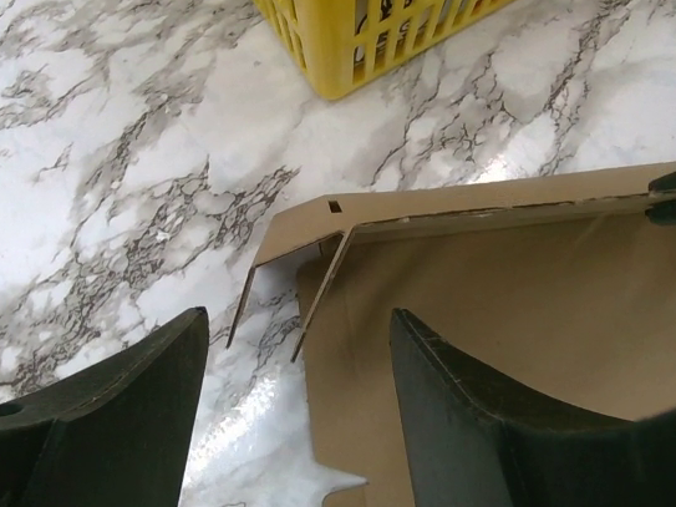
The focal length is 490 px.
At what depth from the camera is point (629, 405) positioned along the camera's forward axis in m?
0.27

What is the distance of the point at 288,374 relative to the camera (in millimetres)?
272

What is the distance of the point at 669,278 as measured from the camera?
286 mm

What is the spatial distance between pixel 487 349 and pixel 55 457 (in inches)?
9.77

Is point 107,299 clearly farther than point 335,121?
No

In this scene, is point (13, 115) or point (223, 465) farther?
point (13, 115)

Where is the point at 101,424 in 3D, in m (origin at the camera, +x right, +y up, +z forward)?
(-0.037, -0.027, 0.074)

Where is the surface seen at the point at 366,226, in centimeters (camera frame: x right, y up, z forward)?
(1.0, 1.0, 17.6)

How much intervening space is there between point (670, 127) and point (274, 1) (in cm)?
25.3

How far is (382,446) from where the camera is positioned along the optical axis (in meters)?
0.26

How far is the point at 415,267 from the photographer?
0.29m

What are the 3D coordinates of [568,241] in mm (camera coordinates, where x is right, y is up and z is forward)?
(136, 7, 292)

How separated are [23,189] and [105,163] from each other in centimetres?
5.4

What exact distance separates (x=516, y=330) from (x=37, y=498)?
0.855ft

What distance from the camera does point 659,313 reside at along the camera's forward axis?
282 mm

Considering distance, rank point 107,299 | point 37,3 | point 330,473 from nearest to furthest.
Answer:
1. point 330,473
2. point 107,299
3. point 37,3

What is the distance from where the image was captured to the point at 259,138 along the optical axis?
0.31 metres

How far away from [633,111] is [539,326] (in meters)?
0.15

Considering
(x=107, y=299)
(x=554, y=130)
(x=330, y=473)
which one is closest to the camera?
(x=330, y=473)

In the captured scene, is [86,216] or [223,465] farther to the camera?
[86,216]

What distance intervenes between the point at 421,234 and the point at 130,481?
228 mm

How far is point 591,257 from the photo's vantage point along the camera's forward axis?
289mm

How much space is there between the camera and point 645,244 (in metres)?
0.29
